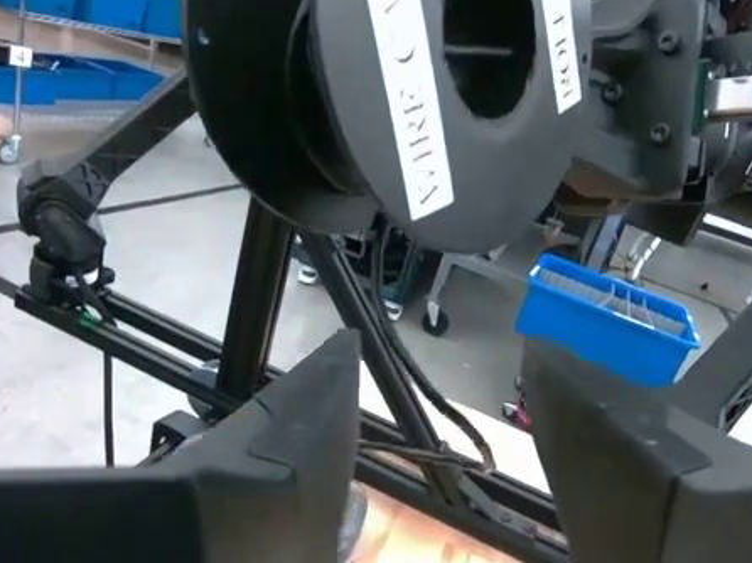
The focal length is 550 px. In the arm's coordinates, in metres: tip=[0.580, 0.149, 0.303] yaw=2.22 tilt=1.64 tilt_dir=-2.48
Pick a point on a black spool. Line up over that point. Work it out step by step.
Black spool: at (359, 91)
Going straight down, the gripper lands at: (446, 354)
Error right in the picture ≈ -0.026 m
Error up in the picture ≈ -0.031 m (measured in the arm's xy plane; from this camera angle, the point appears above the landing spot)
Picture right, in the arm's axes = (cos(yaw), sin(yaw)) = (cos(2.22), sin(2.22)) = (-0.605, 0.797)
Picture up, in the arm's axes = (-sin(yaw), cos(yaw)) = (-0.797, -0.605)
Move = error right × picture right + error up × picture up = -0.026 × (-0.605, 0.797) + (-0.031) × (-0.797, -0.605) = (0.040, -0.002) m
Goal = tip + move = (0.580, 0.149) + (0.040, -0.002) = (0.620, 0.147) m
Length of the move = √(0.040² + (-0.002)²) = 0.040 m
Lined up before moving (within 0.02 m)? 0.040 ≥ 0.02, so no
